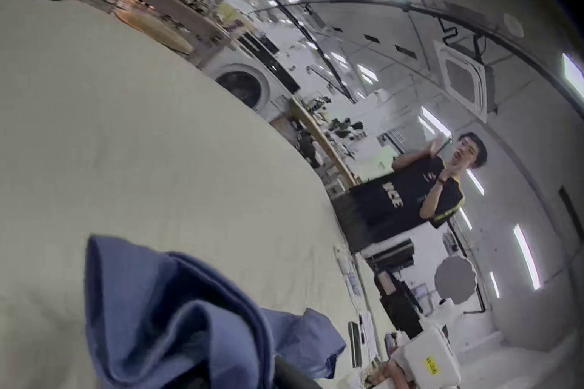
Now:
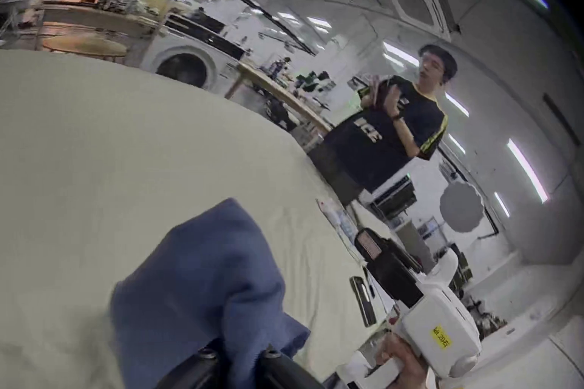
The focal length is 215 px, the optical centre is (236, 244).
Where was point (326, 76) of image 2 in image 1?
[360, 126]
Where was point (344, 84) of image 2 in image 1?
[374, 137]
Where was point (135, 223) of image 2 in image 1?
[206, 231]
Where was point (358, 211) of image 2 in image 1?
[359, 264]
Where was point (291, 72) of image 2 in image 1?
[328, 113]
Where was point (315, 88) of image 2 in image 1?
[347, 136]
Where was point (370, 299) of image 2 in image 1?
[360, 344]
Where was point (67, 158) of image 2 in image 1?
[151, 145]
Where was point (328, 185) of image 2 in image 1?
[343, 234]
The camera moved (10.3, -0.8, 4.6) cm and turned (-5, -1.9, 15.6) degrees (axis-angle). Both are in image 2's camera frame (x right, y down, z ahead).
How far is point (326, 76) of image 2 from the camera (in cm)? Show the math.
Match in image 1: (360, 126)
Lens distortion: too large to triangulate
Estimated depth ≈ 312.9 cm
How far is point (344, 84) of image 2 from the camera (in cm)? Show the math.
Match in image 1: (374, 137)
Lens distortion: too large to triangulate
Estimated depth ≈ 480.7 cm
